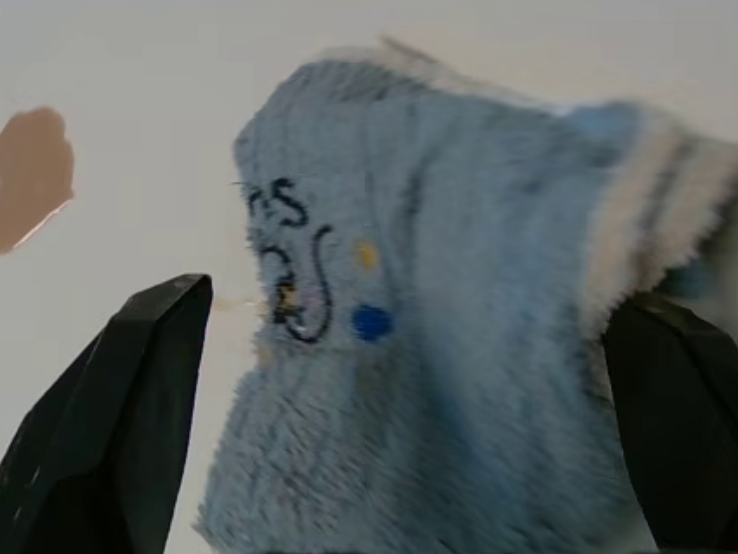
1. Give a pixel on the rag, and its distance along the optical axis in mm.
(452, 344), 167 mm
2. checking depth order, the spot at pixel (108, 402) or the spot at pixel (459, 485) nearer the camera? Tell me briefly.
The spot at pixel (108, 402), it seems.
